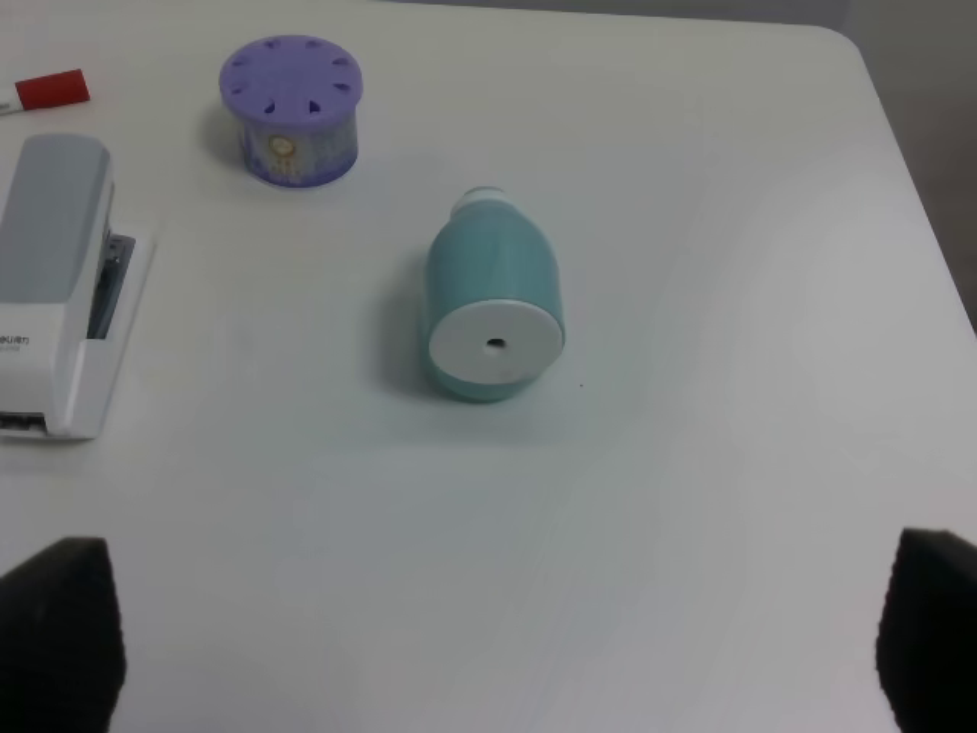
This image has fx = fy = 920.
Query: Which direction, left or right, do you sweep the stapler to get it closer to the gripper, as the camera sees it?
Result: right
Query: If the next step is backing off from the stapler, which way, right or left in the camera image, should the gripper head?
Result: right
